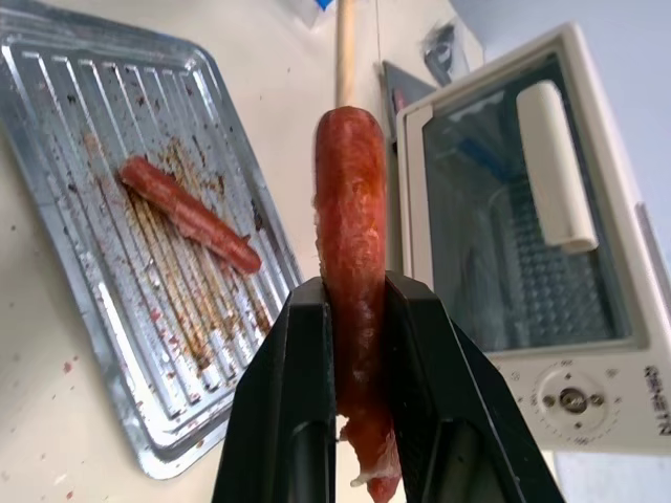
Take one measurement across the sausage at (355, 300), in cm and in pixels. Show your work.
Actual size ≈ 8.2 cm
Opposite edges: (346, 107), (364, 482)
Apparent size = √((364 − 346)² + (482 − 107)²) = 375 px
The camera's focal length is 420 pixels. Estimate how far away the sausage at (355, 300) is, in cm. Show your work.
Distance = focal length × actual size / apparent size = 420 × 8.2 / 375 = 9.2 cm
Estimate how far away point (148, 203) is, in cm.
22.0
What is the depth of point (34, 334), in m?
0.175
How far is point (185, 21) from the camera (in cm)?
27.7
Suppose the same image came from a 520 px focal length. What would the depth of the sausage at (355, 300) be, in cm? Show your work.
Distance = focal length × actual size / apparent size = 520 × 8.2 / 375 = 11.4 cm
